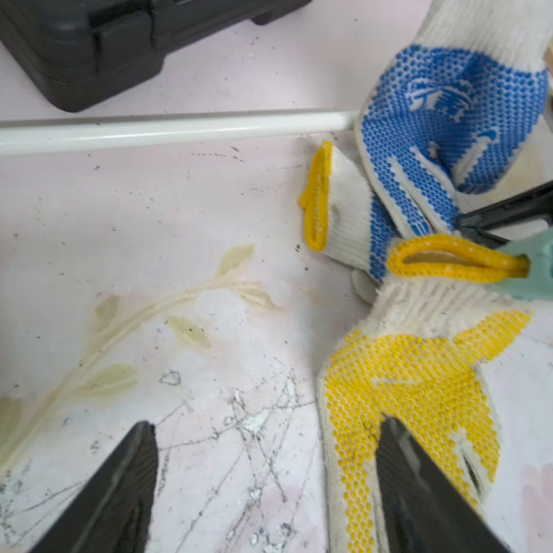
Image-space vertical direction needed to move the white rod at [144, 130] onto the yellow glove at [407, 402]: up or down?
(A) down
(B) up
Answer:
A
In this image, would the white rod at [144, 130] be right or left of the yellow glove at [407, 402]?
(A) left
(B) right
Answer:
A
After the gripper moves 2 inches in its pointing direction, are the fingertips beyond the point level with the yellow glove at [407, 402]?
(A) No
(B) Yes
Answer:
A
